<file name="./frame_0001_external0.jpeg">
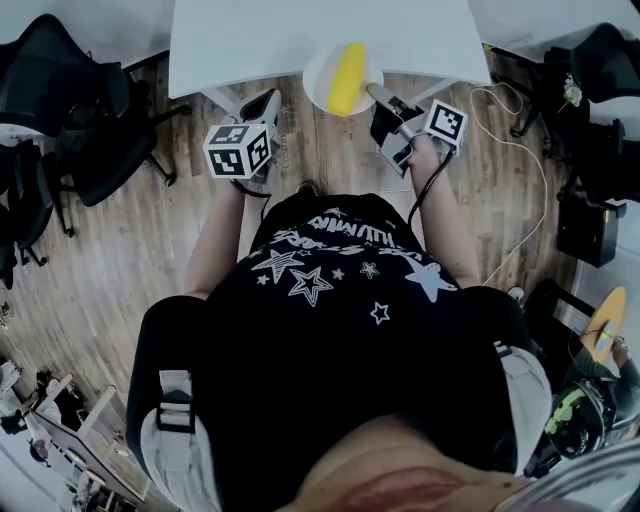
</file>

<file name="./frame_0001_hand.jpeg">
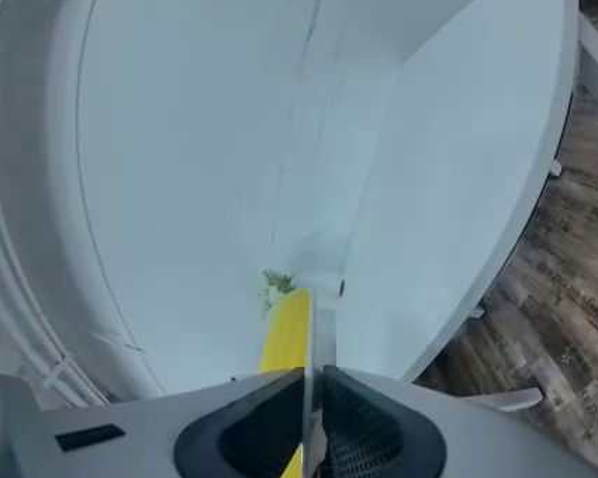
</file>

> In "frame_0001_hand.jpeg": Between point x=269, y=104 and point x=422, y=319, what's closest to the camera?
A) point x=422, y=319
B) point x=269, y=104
A) point x=422, y=319
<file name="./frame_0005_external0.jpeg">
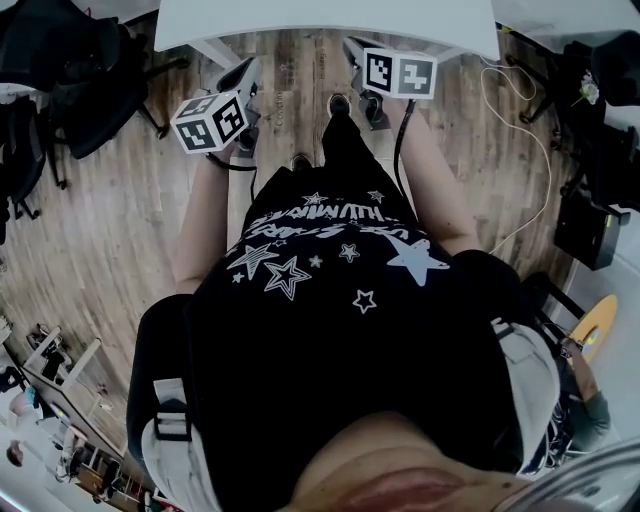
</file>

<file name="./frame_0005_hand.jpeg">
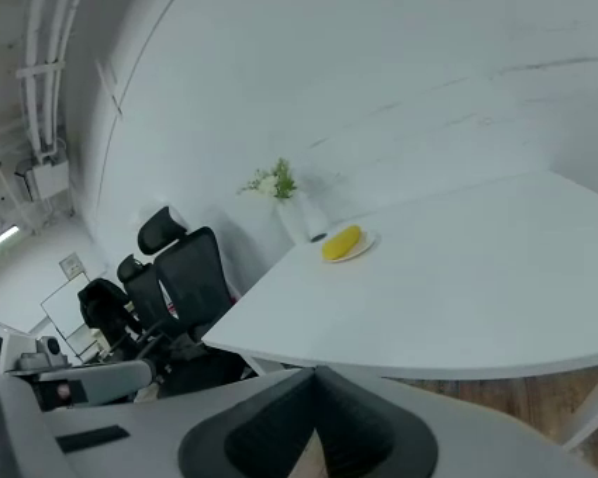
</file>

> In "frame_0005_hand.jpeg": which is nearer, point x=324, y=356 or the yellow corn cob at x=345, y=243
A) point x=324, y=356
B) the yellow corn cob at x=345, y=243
A) point x=324, y=356
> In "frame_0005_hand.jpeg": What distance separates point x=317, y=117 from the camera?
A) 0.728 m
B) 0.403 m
A) 0.728 m
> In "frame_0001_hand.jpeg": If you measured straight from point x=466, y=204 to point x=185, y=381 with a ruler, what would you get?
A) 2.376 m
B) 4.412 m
A) 2.376 m
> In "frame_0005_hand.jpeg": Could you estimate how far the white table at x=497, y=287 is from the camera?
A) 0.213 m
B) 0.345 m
A) 0.213 m
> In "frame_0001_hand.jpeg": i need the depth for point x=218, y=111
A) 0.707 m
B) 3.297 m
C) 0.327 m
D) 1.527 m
A) 0.707 m
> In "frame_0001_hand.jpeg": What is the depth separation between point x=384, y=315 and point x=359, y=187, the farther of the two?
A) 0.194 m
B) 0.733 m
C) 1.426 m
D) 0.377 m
D) 0.377 m
